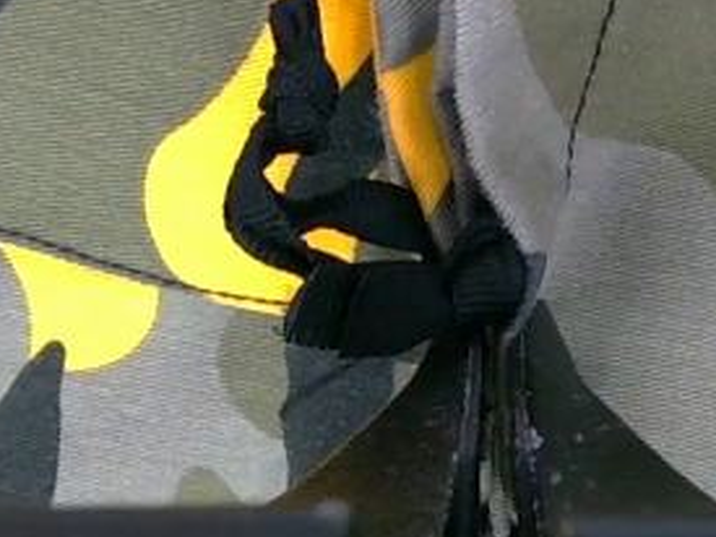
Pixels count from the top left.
Prompt: Which is the closer of the two, the point at (285, 363) or the point at (446, 473)? Tell me briefly.
Response: The closer one is the point at (446, 473).

Prompt: Which is farther away in this picture, the point at (384, 499) or the point at (462, 188)? Tell me briefly.
Response: Farther: the point at (462, 188)

Prompt: Give me the depth of the point at (350, 355). Tell me briefly.
Response: Roughly 14.1cm from the viewpoint.

Prompt: I want to know how far the point at (519, 1) is from the point at (462, 188). Tell me briefly.
Response: About 2.5cm.

Prompt: the depth at the point at (324, 71)? Tell me briefly.
Response: The depth is 13.5cm.

Prompt: Tell me the distance between the point at (350, 355) and the point at (446, 473). Tell me briefly.
Response: About 5.4cm.

